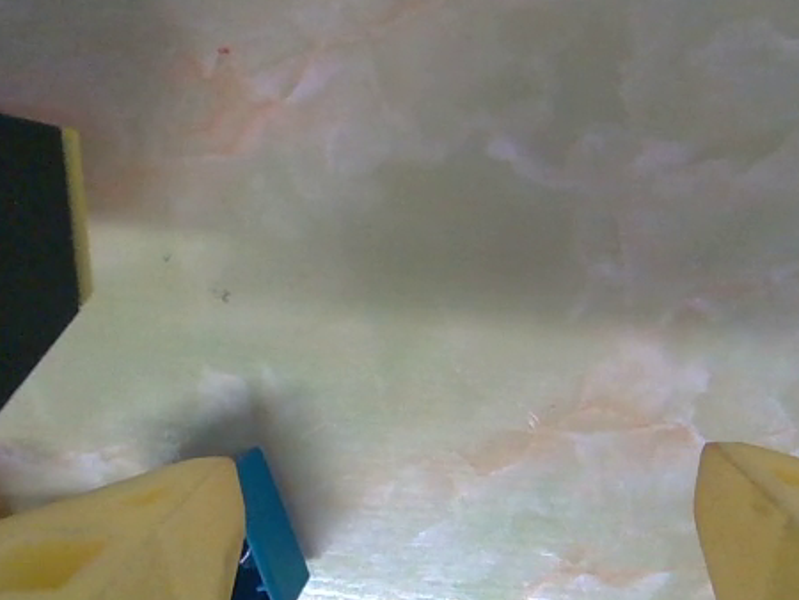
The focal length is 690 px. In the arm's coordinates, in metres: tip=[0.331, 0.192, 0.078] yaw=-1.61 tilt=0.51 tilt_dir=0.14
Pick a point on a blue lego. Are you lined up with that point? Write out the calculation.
Blue lego: at (274, 565)
Spot straight below the gripper: (494, 390)
Offset right in the image: about -0.045 m
Offset up in the image: about -0.032 m
Image right, in the arm's axes = (cos(yaw), sin(yaw)) = (cos(-1.61), sin(-1.61)) = (-0.039, -0.999)
Image up, in the arm's axes = (-sin(yaw), cos(yaw)) = (0.999, -0.039)
Move = offset right * image right + offset up * image up = -0.045 * (-0.039, -0.999) + (-0.032) * (0.999, -0.039) = (-0.030, 0.046) m
Target = tip + move = (0.331, 0.192) + (-0.030, 0.046) = (0.301, 0.238) m
Distance to move = sqrt((-0.030)^2 + 0.046^2) = 0.055 m
Lined up (within 0.02 m)? 0.055 >= 0.02, so no
